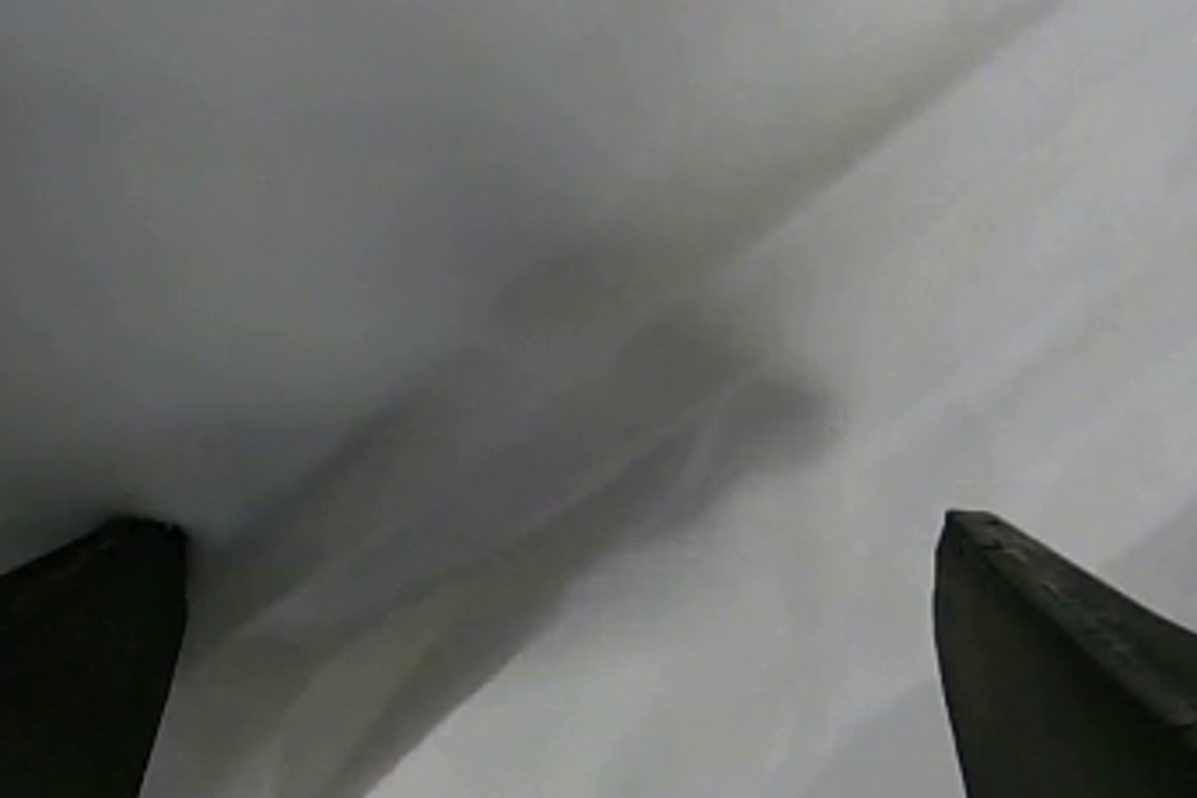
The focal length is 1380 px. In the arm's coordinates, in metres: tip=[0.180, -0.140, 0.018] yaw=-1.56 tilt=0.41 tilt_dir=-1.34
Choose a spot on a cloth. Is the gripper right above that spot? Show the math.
Cloth: at (523, 82)
Going straight down, the gripper lands at: (515, 480)
Gap right in the image ≈ 0.004 m
Gap up in the image ≈ 0.053 m
Image right, in the arm's axes = (cos(yaw), sin(yaw)) = (cos(-1.56), sin(-1.56)) = (0.011, -1.000)
Image up, in the arm's axes = (-sin(yaw), cos(yaw)) = (1.000, 0.011)
Move = gap right · image right + gap up · image up = 0.004 · (0.011, -1.000) + 0.053 · (1.000, 0.011) = (0.053, -0.003) m
Goal = tip + move = (0.180, -0.140) + (0.053, -0.003) = (0.233, -0.143) m
Distance to move = √(0.053² + (-0.003)²) = 0.053 m
Lined up (within 0.02 m)? 0.053 ≥ 0.02, so no
